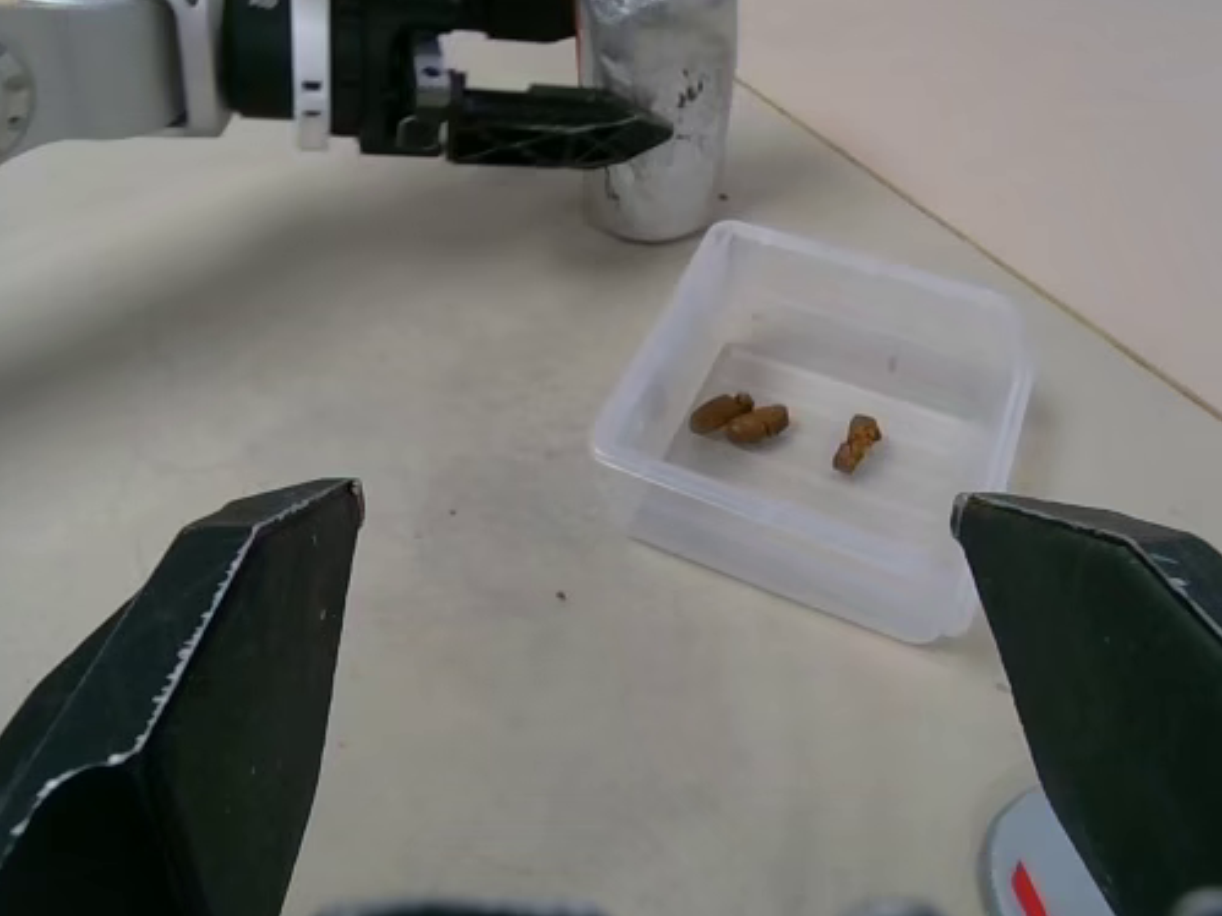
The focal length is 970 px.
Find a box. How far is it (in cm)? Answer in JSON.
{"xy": [824, 429], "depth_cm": 30.7}
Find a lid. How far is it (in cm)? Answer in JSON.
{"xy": [1027, 887], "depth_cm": 22.0}
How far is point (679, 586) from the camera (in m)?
0.273
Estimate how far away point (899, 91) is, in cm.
42.8
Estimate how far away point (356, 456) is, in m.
0.304
